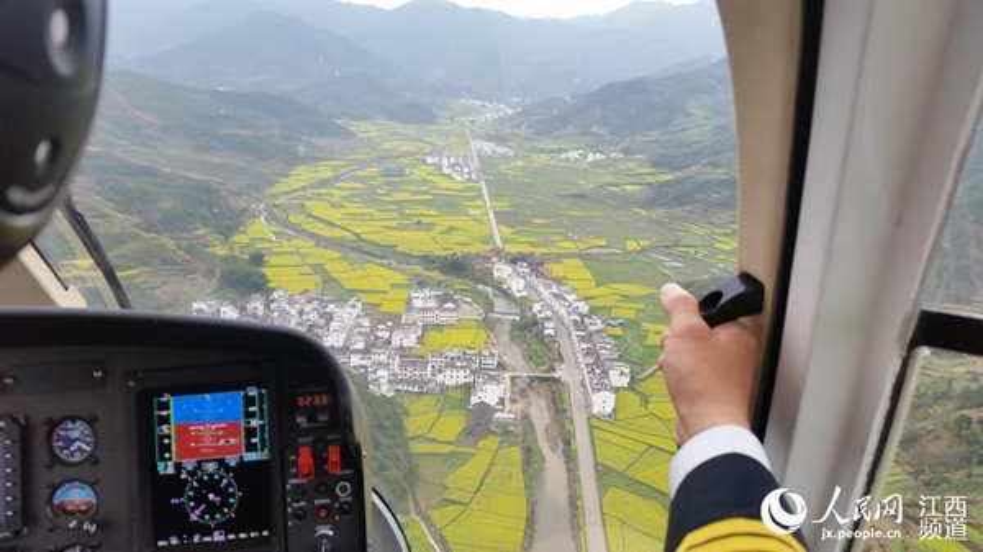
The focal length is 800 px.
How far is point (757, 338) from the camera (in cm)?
79.5
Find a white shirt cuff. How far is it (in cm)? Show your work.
Pixel: (713, 451)
Opposite edges: (669, 467), (756, 438)
Size in the image = sqrt((756 - 669)^2 + (467 - 438)^2) = 92 px
Real size: about 8.0 cm
Depth = focal length * real size / size in the image = 800 * 8.0 / 92 = 69.6 cm
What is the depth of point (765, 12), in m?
0.685
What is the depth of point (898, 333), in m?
0.735
